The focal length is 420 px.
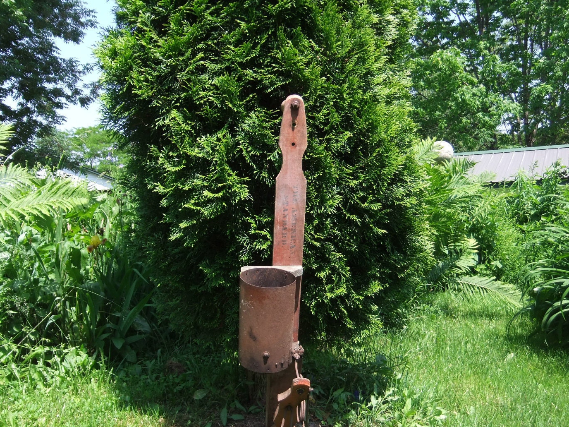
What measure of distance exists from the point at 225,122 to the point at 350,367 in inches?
77.3

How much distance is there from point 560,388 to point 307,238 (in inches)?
92.3

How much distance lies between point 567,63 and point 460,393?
18455 millimetres

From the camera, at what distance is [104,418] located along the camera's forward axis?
258 centimetres

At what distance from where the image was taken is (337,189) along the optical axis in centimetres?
238

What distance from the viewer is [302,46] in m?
2.30

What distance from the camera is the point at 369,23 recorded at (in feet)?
8.22

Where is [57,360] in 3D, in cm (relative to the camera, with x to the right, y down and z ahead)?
(-168, 109, 304)

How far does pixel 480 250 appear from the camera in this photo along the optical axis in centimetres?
616

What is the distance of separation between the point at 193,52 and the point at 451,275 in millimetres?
4417

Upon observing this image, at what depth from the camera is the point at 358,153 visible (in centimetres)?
245

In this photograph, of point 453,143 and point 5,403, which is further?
point 453,143

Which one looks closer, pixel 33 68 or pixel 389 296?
pixel 389 296

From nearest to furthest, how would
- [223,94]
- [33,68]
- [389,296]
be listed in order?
[223,94]
[389,296]
[33,68]

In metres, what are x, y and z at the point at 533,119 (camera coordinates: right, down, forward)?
(12.77, -4.80, 21.55)

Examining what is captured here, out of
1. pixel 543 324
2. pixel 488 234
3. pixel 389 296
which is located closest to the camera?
pixel 389 296

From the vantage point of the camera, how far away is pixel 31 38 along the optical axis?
1529cm

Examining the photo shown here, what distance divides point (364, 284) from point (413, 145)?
3.04ft

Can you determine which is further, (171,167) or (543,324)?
(543,324)

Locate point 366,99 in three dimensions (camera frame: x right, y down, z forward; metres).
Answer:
(0.48, -0.66, 2.44)

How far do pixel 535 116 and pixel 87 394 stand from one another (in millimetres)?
23865

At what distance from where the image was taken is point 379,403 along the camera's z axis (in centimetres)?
273

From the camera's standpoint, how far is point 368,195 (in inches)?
95.8
